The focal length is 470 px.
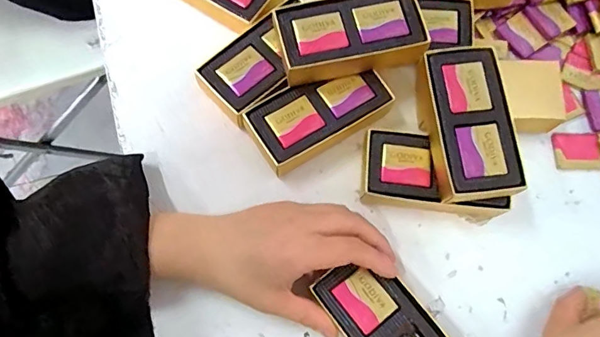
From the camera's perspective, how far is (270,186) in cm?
39.6

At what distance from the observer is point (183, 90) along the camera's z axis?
1.369 ft

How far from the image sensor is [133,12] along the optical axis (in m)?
0.443

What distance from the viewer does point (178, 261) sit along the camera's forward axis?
322mm

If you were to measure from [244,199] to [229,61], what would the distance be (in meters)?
0.115

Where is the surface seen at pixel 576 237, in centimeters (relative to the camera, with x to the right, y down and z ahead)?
(22.9, 5.8, 39.2)

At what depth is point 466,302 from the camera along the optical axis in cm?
37.1

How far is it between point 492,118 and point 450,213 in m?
0.085

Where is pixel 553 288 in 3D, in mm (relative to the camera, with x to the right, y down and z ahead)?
(202, 95, 377)

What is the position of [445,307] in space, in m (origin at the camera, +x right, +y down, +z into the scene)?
(0.113, 0.108, 0.368)

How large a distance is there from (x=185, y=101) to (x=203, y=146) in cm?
4.3

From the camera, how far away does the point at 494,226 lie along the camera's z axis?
390mm

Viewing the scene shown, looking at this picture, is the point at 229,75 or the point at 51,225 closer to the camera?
the point at 51,225

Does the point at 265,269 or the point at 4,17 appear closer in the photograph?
the point at 265,269

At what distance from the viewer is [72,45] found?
77.4 cm

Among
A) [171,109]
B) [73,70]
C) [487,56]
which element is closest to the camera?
[487,56]

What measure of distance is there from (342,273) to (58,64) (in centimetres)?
64.0

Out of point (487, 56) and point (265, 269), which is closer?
point (265, 269)

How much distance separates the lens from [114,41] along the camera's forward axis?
432 millimetres

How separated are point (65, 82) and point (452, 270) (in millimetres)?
664

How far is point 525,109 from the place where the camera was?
1.272 ft

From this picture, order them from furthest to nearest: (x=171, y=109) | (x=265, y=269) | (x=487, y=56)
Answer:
(x=171, y=109) > (x=487, y=56) > (x=265, y=269)

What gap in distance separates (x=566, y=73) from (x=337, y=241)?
0.285 metres
